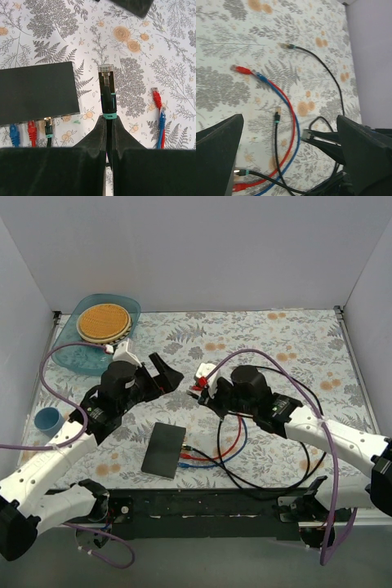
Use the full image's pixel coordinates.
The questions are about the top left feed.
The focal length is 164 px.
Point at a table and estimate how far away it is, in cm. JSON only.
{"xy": [178, 46], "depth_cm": 38.8}
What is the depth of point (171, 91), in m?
0.356
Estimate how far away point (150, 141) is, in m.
0.321
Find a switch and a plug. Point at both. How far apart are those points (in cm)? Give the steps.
Switch: pixel (28, 93), depth ≈ 28.4 cm
Plug: pixel (106, 73), depth ≈ 12.3 cm
Difference across the image ≈ 14.1 cm
Depth difference = 28.4 - 12.3 = 16.1 cm
Straight-line distance = √(difference across the image² + depth difference²) = √(14.1² + 16.1²) = 21.4 cm
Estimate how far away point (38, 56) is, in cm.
32.8
